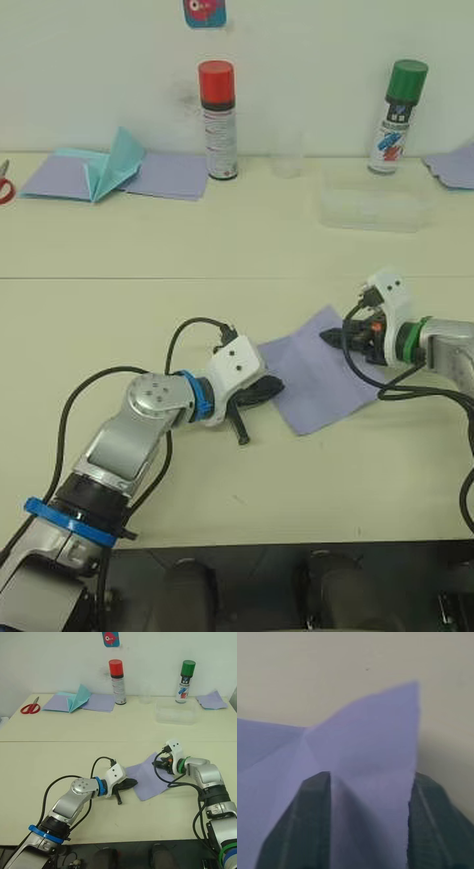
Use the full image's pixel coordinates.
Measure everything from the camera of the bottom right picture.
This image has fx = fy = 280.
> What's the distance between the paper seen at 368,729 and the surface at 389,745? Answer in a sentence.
The 3D distance between the paper seen at 368,729 and the surface at 389,745 comes to 0.5 in.
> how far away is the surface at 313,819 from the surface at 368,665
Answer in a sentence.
The real-world distance between the surface at 368,665 and the surface at 313,819 is approximately 3.7 in.
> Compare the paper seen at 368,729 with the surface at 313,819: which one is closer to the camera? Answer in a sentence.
Measured from the camera, the closer of the paper seen at 368,729 and the surface at 313,819 is the surface at 313,819.
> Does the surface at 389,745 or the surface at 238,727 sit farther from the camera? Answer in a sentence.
In this photo, of the surface at 389,745 and the surface at 238,727, the more distant one is the surface at 238,727.
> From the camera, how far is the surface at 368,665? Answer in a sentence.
The scene depth at the surface at 368,665 is 5.4 in.
